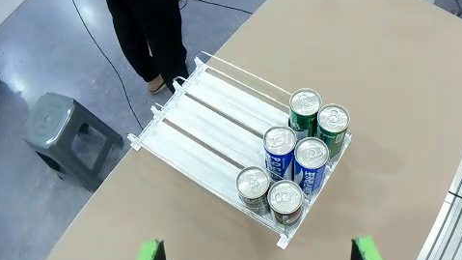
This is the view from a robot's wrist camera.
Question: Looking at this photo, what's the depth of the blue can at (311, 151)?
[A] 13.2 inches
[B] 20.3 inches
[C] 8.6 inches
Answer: B

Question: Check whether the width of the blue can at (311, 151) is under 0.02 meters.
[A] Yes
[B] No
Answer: B

